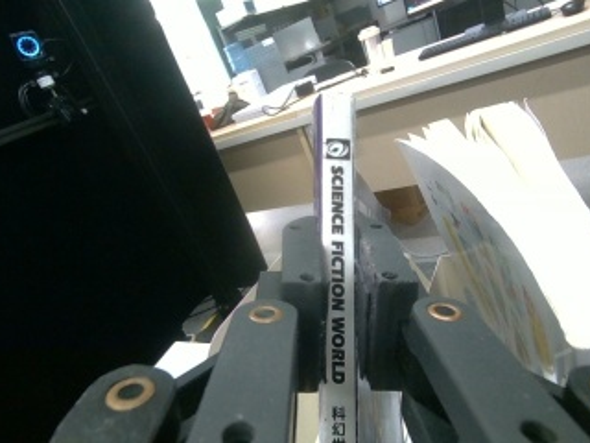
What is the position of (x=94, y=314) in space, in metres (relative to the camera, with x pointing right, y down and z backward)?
(-0.676, 0.315, -1.349)

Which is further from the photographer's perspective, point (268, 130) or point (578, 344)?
point (268, 130)

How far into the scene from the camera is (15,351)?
1139mm

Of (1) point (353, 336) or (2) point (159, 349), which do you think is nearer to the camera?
(1) point (353, 336)

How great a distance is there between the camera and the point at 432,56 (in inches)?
58.71

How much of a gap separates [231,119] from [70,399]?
4.306 ft

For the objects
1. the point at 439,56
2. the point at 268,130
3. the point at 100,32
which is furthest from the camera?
the point at 268,130

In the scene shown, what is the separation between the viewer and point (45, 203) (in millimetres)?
1239

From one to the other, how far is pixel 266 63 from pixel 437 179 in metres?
4.725

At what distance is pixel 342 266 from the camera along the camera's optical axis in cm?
8.9

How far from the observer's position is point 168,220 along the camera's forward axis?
62.29 inches

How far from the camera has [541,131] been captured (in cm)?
17.4

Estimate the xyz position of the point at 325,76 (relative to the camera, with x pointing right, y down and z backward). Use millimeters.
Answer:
(153, -732, -2027)

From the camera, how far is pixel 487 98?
1285 millimetres

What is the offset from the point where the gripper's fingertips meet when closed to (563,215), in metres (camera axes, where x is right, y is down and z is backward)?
(0.071, -0.009, -0.007)

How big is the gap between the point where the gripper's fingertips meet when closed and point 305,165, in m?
1.589

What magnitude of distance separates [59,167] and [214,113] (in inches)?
34.19

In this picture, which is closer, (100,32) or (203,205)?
(100,32)

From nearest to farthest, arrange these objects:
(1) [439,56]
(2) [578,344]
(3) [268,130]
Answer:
(2) [578,344]
(1) [439,56]
(3) [268,130]

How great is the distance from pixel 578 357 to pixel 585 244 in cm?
3.7

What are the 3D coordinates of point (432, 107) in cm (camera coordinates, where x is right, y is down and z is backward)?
(46.8, -38.7, -136.5)

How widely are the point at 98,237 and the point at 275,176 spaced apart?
0.754m

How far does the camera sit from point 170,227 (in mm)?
1602

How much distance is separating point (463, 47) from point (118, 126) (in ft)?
4.152

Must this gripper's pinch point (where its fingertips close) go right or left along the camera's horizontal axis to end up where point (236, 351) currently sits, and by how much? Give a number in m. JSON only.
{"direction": "left", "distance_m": 0.018}

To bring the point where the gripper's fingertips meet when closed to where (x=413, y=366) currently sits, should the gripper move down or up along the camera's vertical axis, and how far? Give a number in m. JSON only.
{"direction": "down", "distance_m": 0.019}

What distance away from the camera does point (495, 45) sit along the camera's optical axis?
1.276m
